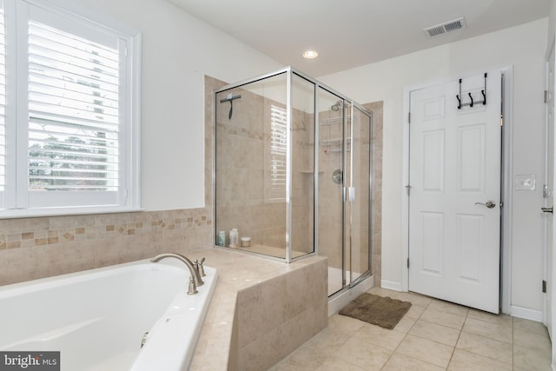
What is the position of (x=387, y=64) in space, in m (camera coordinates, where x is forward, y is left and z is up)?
(3.26, -1.20, 1.33)

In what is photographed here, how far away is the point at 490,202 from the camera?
8.51 feet

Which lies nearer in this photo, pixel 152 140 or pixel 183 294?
pixel 183 294

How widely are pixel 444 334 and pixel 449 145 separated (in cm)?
167

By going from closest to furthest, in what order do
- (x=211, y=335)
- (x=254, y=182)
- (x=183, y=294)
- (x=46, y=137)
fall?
(x=211, y=335), (x=183, y=294), (x=46, y=137), (x=254, y=182)

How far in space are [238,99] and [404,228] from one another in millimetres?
2124

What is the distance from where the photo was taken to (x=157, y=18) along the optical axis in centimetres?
220

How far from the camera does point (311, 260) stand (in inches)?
87.8

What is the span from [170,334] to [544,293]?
9.38 feet

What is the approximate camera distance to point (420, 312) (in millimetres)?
2621

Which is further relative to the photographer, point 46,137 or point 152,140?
point 152,140

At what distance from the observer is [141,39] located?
2082mm

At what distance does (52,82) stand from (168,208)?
106 centimetres

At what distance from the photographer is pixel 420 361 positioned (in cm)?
188

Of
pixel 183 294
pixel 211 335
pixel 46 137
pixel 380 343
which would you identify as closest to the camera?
pixel 211 335

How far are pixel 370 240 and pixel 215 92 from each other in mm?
2258

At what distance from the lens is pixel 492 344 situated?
2.09 meters

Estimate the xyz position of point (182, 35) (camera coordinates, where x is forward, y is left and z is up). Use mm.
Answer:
(2373, 761, 1202)

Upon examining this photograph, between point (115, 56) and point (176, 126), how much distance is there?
602 mm

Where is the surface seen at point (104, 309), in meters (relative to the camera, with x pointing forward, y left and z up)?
(1.64, 0.96, -0.69)

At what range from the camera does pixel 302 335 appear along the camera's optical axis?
205 cm

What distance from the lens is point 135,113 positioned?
2047 millimetres

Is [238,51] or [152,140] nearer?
[152,140]
